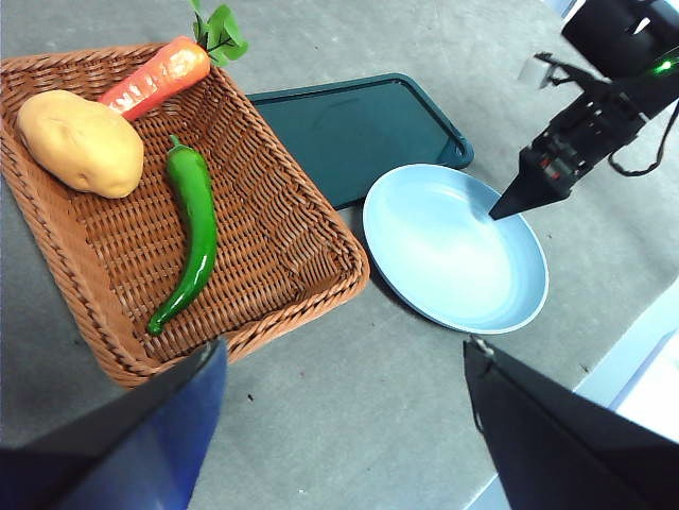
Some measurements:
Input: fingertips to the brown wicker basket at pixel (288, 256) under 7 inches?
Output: Nope.
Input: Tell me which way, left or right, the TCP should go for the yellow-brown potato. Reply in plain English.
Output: Left, that's it.
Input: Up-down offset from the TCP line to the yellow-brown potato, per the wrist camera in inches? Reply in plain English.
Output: Approximately 1.0 inches up.
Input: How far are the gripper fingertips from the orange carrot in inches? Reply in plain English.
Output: About 14.3 inches from the orange carrot.
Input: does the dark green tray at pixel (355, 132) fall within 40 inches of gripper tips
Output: Yep.
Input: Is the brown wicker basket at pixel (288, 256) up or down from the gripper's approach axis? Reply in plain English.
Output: It's down.
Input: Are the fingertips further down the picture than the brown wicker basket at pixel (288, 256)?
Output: Yep.
